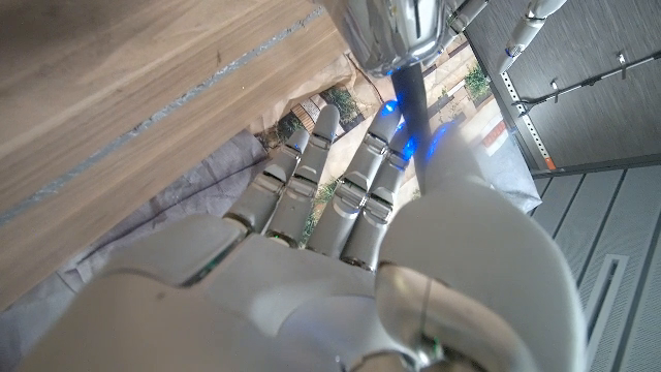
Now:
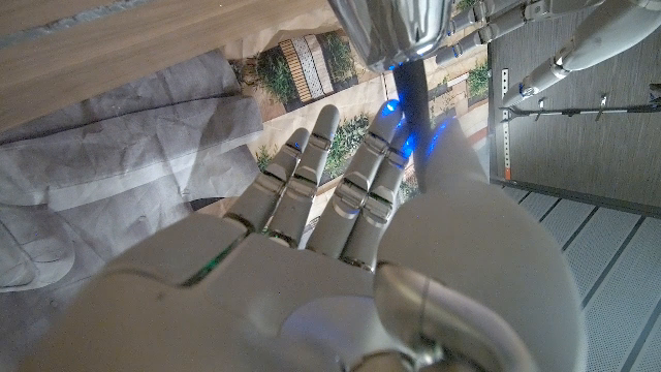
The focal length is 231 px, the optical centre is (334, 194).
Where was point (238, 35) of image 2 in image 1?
[258, 113]
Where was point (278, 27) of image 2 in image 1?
[288, 98]
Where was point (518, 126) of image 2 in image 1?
[540, 114]
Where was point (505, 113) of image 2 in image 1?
[520, 106]
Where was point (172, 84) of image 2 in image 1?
[215, 166]
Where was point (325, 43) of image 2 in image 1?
[328, 97]
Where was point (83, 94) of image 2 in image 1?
[151, 192]
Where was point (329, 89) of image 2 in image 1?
[341, 131]
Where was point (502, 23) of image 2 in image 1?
[468, 10]
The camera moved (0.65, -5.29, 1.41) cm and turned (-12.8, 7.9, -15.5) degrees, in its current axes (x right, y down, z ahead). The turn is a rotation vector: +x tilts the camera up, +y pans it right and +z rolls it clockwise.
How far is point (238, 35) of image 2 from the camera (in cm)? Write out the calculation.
Same point in image 1: (258, 113)
Lens distortion: small, but non-square pixels can throw off triangulation
Estimated depth: about 42.0 cm
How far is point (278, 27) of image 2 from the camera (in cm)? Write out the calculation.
Same point in image 1: (288, 98)
Lens distortion: small, but non-square pixels can throw off triangulation
Estimated depth: about 46.9 cm
